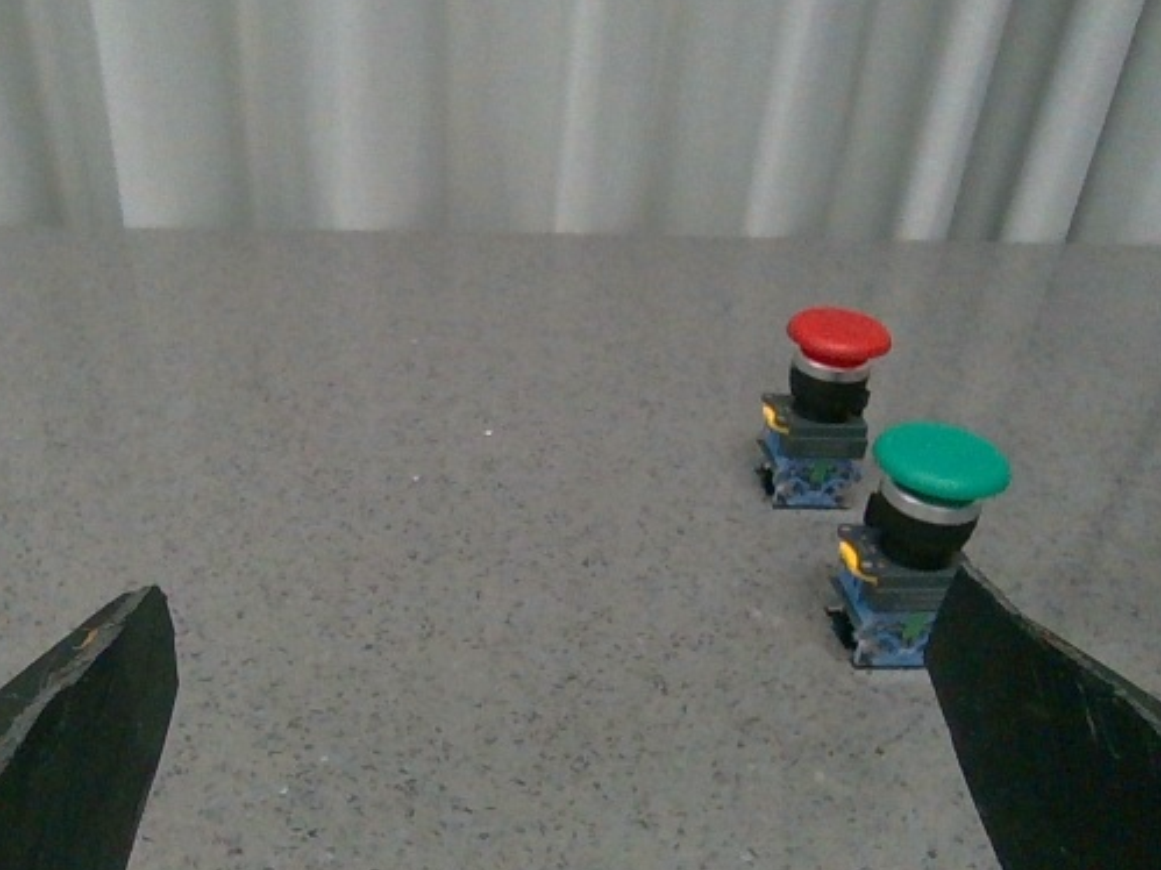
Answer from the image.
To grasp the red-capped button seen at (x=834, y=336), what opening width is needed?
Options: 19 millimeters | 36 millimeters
36 millimeters

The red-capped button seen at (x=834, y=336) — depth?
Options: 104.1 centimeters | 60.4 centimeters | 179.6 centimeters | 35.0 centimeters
35.0 centimeters

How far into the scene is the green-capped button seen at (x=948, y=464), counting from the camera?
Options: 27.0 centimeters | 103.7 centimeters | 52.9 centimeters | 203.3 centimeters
27.0 centimeters

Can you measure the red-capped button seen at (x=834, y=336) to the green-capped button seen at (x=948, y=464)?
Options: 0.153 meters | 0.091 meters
0.091 meters

